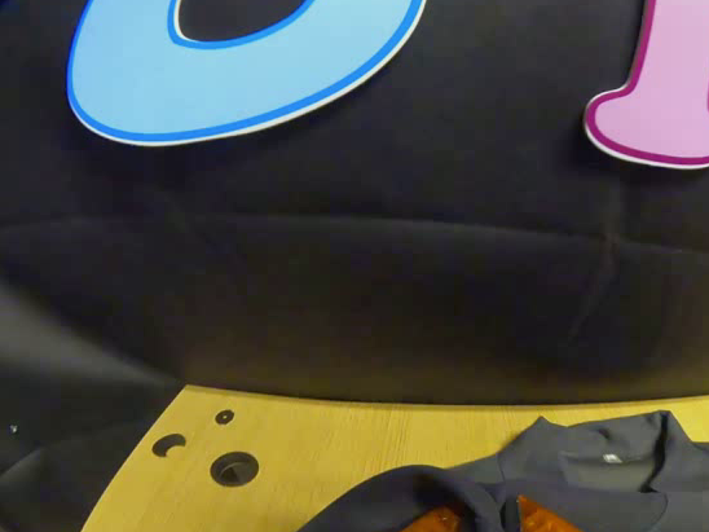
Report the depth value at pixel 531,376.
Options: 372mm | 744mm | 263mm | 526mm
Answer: 372mm
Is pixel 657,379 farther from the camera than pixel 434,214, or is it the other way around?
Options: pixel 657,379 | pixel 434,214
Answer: pixel 657,379
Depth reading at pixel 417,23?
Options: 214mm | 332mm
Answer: 214mm
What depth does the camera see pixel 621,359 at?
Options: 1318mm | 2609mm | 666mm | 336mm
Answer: 336mm
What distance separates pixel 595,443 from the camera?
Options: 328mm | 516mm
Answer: 328mm
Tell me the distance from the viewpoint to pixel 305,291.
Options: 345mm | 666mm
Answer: 345mm
